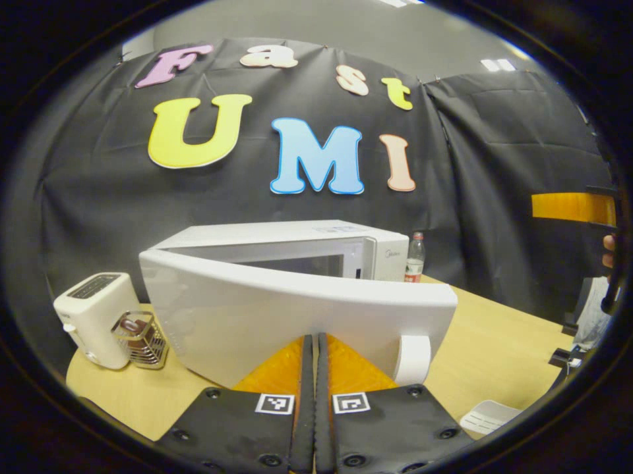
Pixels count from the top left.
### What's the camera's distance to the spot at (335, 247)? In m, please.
0.335 meters.

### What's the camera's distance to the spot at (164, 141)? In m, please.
0.467 meters.

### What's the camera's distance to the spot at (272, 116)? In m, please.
0.619 meters.

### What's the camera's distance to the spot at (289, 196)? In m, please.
0.684 meters.

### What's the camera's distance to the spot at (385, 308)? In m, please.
0.133 meters.

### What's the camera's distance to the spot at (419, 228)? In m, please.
0.935 meters.

